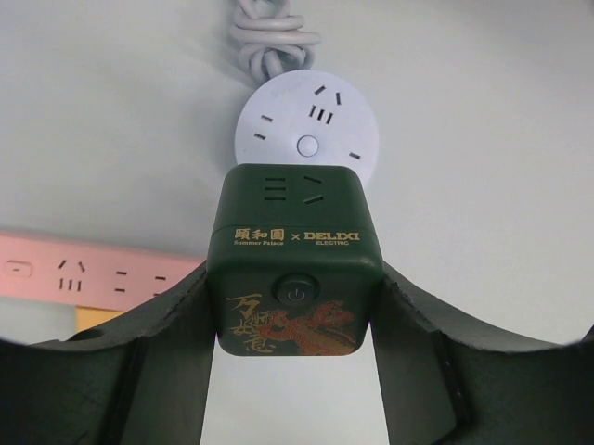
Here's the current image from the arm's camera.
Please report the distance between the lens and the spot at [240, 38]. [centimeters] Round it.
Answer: About 23 cm.
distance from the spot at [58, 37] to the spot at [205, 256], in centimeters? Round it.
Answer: About 19 cm.
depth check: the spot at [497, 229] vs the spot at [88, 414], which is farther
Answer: The spot at [497, 229].
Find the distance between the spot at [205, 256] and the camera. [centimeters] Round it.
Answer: About 28 cm.
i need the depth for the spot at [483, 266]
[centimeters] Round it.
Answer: About 30 cm.
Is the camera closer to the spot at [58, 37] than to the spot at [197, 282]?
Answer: Nope.
